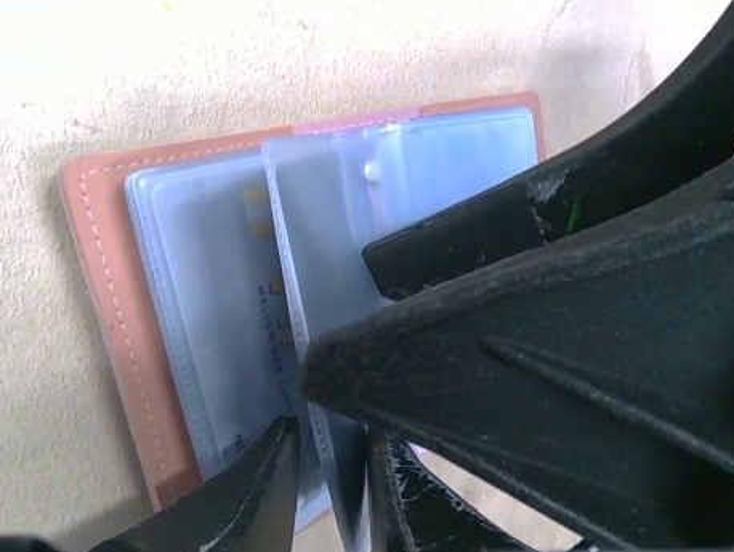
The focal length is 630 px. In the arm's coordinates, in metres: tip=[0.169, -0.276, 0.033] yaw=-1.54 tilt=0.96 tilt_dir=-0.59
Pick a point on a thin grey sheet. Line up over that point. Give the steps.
Thin grey sheet: pixel (346, 504)
Going straight down, the gripper lands at: (332, 429)
Offset right in the picture ≈ -0.002 m
Offset up in the picture ≈ -0.016 m
Picture right, in the arm's axes = (cos(yaw), sin(yaw)) = (cos(-1.54), sin(-1.54)) = (0.031, -1.000)
Picture up, in the arm's axes = (-sin(yaw), cos(yaw)) = (1.000, 0.031)
Move = offset right * picture right + offset up * picture up = -0.002 * (0.031, -1.000) + (-0.016) * (1.000, 0.031) = (-0.016, 0.002) m
New position = tip + move = (0.169, -0.276) + (-0.016, 0.002) = (0.153, -0.274) m
Length of the move = sqrt((-0.016)^2 + 0.002^2) = 0.016 m
Lined up to begin with (within 0.02 m)? 0.016 < 0.02, so yes
